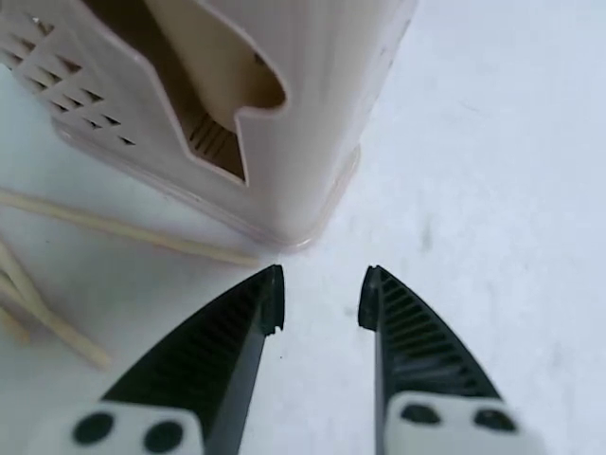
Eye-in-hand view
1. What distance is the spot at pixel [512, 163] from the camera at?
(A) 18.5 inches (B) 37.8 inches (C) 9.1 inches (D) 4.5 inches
(C)
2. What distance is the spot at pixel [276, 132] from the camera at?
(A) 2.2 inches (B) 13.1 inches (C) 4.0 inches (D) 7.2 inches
(C)
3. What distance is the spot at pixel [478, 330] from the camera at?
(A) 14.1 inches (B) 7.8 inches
(B)
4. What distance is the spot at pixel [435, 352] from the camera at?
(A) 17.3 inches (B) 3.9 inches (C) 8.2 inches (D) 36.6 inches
(B)
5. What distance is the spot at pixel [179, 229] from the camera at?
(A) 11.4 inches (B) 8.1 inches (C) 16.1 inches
(B)
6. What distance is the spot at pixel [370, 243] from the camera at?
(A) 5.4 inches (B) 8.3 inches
(B)
